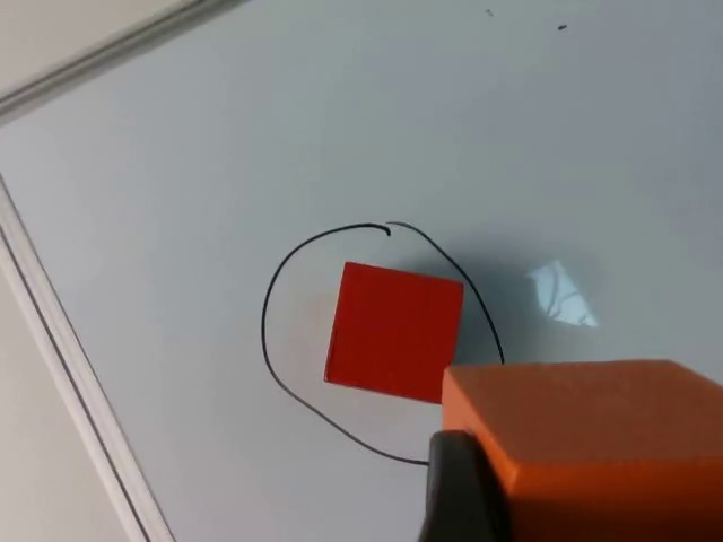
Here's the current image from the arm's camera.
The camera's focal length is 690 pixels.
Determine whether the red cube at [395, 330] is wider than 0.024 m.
Yes.
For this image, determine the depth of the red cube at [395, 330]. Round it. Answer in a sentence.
From the lens, the red cube at [395, 330] is about 0.27 m away.
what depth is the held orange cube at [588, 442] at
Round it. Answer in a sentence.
Measured from the camera, the held orange cube at [588, 442] is 0.10 m away.
